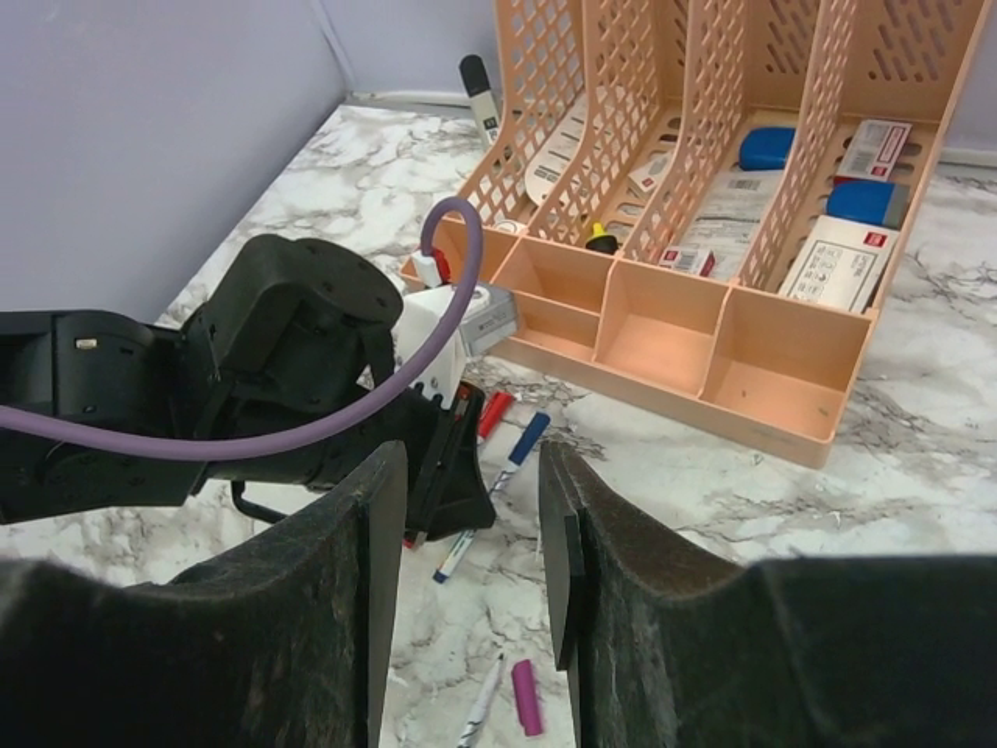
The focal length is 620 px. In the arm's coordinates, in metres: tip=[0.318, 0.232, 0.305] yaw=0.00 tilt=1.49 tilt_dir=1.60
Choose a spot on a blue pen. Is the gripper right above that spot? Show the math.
Blue pen: at (541, 419)
Spot straight below the gripper: (627, 660)
Error right in the picture ≈ -0.042 m
Error up in the picture ≈ 0.170 m
Picture right, in the arm's axes = (cos(yaw), sin(yaw)) = (cos(0.00), sin(0.00)) = (1.000, 0.000)
Picture up, in the arm's axes = (-sin(yaw), cos(yaw)) = (0.000, 1.000)
Move = error right × picture right + error up × picture up = -0.042 × (1.000, 0.000) + 0.170 × (0.000, 1.000) = (-0.042, 0.170) m
Target = tip + move = (0.318, 0.232) + (-0.042, 0.170) = (0.276, 0.402) m
Length of the move = √((-0.042)² + 0.170²) = 0.175 m
Lined up (within 0.02 m)? 0.175 ≥ 0.02, so no
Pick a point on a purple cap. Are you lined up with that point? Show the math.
Purple cap: at (527, 705)
Spot straight below the gripper: (627, 660)
Error right in the picture ≈ -0.063 m
Error up in the picture ≈ -0.022 m
Picture right, in the arm's axes = (cos(yaw), sin(yaw)) = (cos(0.00), sin(0.00)) = (1.000, 0.000)
Picture up, in the arm's axes = (-sin(yaw), cos(yaw)) = (0.000, 1.000)
Move = error right × picture right + error up × picture up = -0.063 × (1.000, 0.000) + (-0.022) × (0.000, 1.000) = (-0.063, -0.022) m
Target = tip + move = (0.318, 0.232) + (-0.063, -0.022) = (0.255, 0.210) m
Length of the move = √((-0.063)² + (-0.022)²) = 0.067 m
Lined up (within 0.02 m)? 0.067 ≥ 0.02, so no
